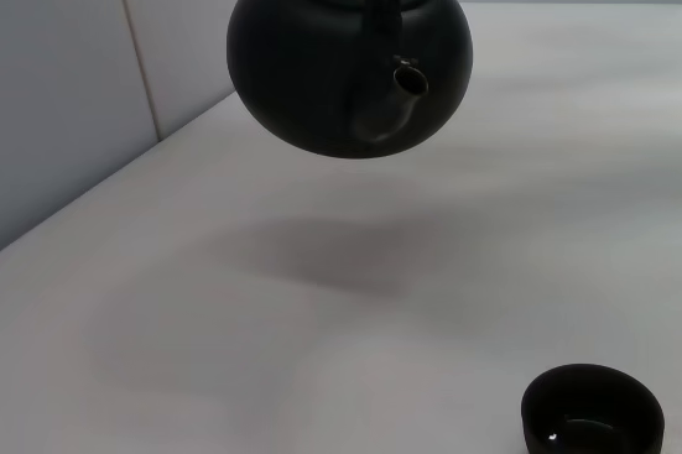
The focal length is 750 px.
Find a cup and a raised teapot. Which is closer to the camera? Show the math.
Cup: at (592, 416), depth ≈ 30.7 cm
Raised teapot: at (349, 64), depth ≈ 33.9 cm
Comparison: 30.7 < 33.9
Answer: cup
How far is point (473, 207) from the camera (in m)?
0.485
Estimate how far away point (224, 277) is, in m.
0.442
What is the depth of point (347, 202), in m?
0.508
